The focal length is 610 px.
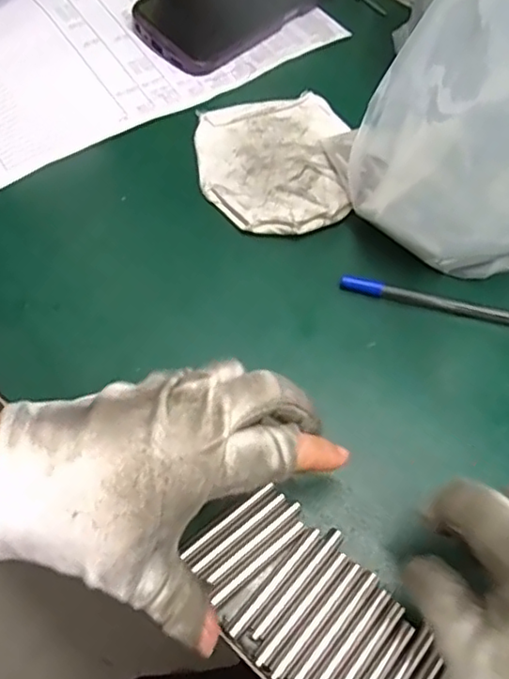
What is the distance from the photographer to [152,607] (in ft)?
0.78

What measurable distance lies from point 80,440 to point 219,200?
204 millimetres

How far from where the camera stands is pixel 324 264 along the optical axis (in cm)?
36.7

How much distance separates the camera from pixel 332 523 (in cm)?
29.0

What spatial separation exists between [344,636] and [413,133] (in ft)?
0.83

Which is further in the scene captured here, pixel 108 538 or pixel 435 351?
pixel 435 351

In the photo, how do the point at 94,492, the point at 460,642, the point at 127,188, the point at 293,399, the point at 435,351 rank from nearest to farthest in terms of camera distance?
the point at 460,642, the point at 94,492, the point at 293,399, the point at 435,351, the point at 127,188

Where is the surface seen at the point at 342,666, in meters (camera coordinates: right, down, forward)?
(0.037, 0.136, 0.256)

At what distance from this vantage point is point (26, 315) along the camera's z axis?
0.35 metres

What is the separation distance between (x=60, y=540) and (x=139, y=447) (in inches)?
1.60

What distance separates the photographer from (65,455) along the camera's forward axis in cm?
22.3

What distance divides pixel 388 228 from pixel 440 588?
0.657 feet

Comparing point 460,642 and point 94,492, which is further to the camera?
point 94,492

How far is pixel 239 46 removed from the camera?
45.8 centimetres

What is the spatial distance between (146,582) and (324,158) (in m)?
0.28

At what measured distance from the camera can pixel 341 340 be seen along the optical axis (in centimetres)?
33.9

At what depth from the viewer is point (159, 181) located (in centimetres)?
39.4

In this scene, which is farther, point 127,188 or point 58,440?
point 127,188

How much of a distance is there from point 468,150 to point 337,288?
4.13 inches

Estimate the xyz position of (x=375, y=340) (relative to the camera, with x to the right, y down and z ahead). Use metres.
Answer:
(0.068, 0.000, 0.339)

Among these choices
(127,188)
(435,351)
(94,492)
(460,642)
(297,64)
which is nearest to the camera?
(460,642)

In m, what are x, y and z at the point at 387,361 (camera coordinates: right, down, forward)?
(0.074, 0.012, 0.334)

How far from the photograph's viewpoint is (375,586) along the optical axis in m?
0.27
